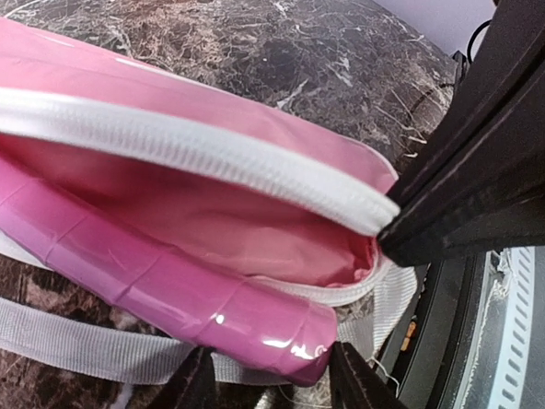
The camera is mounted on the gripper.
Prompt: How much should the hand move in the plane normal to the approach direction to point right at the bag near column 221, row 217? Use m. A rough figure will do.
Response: 0.02 meters left and 0.03 meters up.

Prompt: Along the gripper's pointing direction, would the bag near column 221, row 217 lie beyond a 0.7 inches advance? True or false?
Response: True.

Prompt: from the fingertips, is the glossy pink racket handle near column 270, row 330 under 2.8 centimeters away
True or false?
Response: True.

